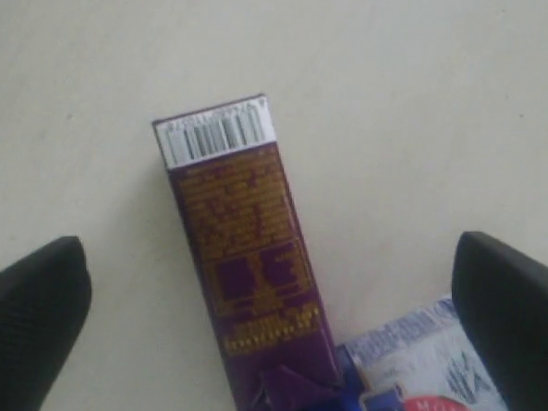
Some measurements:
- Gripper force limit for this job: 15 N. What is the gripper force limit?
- 15 N
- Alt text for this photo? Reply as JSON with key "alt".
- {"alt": "A slim purple box with gold print and a barcode on a pale surface, beside a partly visible blue and white package, with dark gripper fingers at both sides"}
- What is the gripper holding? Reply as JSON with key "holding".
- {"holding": null}
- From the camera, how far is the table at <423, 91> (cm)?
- approximately 17.0 cm
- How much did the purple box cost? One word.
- Unknown
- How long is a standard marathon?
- About 42.2 kilometres
